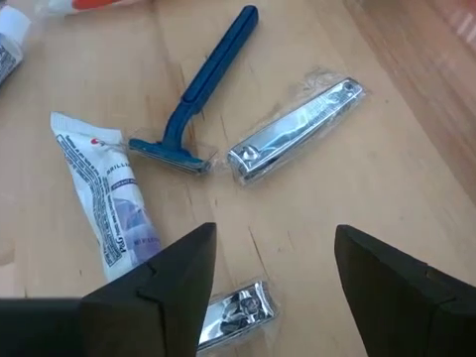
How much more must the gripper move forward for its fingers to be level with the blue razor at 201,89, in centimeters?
6.7
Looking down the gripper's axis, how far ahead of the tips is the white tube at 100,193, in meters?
0.026
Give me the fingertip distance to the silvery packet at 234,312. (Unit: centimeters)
3.7
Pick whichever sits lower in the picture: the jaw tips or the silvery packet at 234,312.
the silvery packet at 234,312
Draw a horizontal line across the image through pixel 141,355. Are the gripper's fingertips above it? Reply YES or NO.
YES
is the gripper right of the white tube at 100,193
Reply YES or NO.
YES
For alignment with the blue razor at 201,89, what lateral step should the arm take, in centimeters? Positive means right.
-3.5
